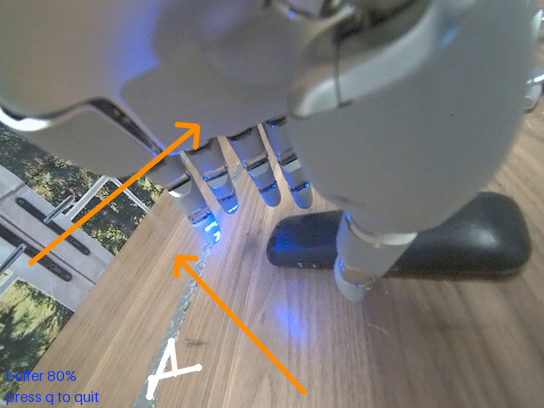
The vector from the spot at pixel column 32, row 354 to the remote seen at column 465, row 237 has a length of 47.3 cm.
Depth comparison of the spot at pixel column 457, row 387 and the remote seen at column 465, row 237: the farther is the remote seen at column 465, row 237.
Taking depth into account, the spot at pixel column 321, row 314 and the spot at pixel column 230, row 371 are 6.5 cm apart.
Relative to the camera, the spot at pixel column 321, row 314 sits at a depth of 15.4 cm.
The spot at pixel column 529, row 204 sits 13.9 cm from the camera.
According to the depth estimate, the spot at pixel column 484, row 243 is 12.3 cm from the camera.
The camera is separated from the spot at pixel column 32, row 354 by 30.6 cm.
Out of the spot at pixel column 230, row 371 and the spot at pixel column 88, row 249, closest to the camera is the spot at pixel column 230, row 371.
